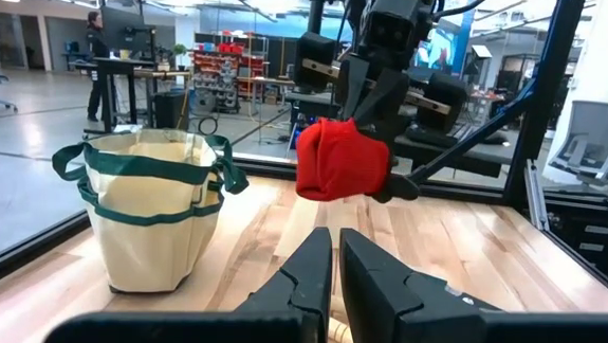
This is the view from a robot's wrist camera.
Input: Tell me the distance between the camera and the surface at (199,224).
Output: 36.7 centimeters.
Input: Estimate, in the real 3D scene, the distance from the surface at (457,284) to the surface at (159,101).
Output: 361.8 centimeters.
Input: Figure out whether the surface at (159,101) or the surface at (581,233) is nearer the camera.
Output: The surface at (581,233).
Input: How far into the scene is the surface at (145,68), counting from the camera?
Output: 361.4 centimeters.
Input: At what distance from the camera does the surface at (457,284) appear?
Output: 44.4 centimeters.
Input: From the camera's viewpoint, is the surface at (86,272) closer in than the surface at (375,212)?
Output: Yes.
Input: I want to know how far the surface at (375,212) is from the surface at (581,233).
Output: 54.6 centimeters.
